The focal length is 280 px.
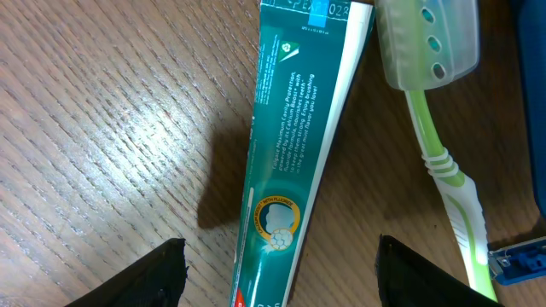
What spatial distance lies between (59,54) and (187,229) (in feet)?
0.241

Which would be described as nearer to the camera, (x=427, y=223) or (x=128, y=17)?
(x=128, y=17)

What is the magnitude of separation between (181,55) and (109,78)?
2.5 centimetres

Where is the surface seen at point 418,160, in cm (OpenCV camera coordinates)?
(5.3, 0.2, 10.2)

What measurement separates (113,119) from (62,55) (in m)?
0.025

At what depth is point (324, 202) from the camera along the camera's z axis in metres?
0.106

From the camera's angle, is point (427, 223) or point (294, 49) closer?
point (294, 49)

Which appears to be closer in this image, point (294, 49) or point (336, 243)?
point (294, 49)

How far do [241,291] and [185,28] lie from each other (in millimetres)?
89

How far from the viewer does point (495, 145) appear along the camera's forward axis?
0.101 m

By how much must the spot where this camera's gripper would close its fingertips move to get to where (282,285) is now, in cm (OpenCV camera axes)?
(0.4, 1.2, 0.0)

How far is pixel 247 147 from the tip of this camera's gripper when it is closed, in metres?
0.037

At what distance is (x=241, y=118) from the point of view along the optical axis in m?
0.096

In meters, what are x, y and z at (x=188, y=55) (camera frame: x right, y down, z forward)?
(-0.028, -0.032, 0.089)

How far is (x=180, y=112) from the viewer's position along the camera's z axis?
94 millimetres

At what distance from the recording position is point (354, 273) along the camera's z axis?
11.6 cm

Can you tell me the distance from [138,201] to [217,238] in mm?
33

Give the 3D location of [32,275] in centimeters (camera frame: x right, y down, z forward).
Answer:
(-9.8, 5.0, 11.2)

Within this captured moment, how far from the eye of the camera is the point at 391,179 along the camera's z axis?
4.09 inches

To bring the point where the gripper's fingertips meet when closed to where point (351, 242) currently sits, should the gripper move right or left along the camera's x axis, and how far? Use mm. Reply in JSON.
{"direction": "right", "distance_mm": 32}

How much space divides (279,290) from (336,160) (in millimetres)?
50

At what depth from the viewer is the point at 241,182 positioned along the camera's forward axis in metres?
0.103

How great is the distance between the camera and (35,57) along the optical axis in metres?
0.088

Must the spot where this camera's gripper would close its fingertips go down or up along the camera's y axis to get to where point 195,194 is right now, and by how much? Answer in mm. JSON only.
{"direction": "up", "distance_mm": 19}

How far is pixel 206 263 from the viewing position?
0.113m
